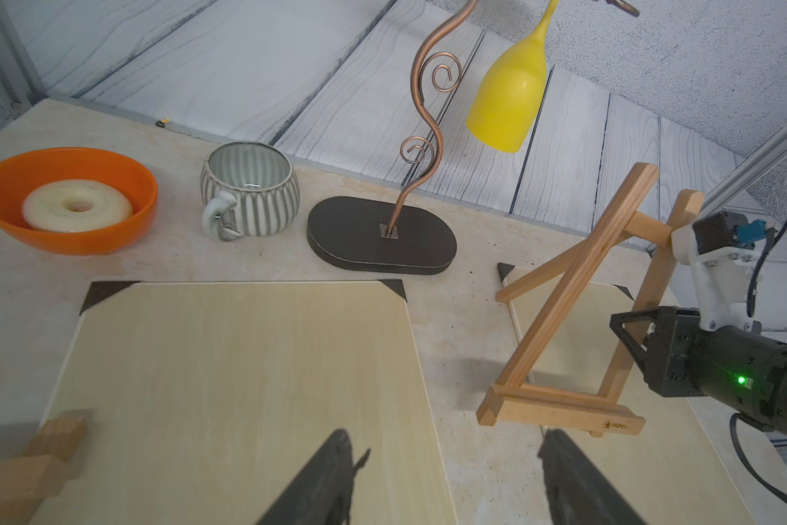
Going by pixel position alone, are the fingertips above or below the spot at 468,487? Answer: Above.
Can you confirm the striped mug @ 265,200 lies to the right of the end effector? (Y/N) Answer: N.
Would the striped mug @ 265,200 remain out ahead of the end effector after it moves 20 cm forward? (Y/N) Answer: Y.
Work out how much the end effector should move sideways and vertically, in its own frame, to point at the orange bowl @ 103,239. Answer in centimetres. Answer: 29.8 to the left, then 2.1 down
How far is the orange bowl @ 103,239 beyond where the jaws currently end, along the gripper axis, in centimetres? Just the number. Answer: 19.4
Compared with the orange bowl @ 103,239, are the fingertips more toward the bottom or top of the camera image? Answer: Bottom.
